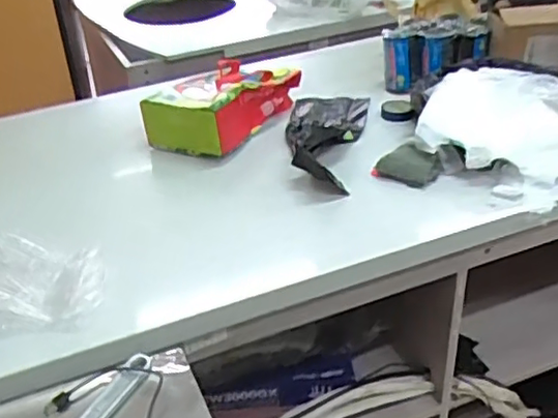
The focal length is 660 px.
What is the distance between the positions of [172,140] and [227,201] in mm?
170

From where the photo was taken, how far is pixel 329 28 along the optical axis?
5.775ft

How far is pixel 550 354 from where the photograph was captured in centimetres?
130.5

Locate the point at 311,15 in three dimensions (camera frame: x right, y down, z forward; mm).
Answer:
(85, -517, 1746)

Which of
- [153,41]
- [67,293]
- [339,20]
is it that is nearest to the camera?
[67,293]

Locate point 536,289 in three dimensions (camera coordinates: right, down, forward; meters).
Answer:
(0.540, 0.168, 1.418)

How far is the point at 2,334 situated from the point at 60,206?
1.220ft

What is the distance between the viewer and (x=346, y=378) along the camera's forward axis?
1.182 m

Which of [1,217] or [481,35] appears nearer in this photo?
[1,217]

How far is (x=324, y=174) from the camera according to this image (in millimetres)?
1052

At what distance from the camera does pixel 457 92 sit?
1.103 meters

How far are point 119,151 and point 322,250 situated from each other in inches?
16.35

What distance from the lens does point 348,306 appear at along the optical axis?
3.159 ft

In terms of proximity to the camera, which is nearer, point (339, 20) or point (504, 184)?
point (504, 184)

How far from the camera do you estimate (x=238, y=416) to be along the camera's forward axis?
1.176m

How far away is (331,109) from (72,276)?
636 millimetres

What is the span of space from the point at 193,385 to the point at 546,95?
2.367 ft

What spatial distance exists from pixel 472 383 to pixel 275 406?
35.8 cm

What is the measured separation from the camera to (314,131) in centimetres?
105.8

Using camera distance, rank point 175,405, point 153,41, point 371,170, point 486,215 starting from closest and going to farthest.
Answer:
point 175,405
point 486,215
point 371,170
point 153,41

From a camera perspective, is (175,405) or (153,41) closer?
(175,405)

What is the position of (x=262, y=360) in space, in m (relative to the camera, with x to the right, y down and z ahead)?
(-0.031, 0.279, 1.213)

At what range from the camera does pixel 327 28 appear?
1.759 metres
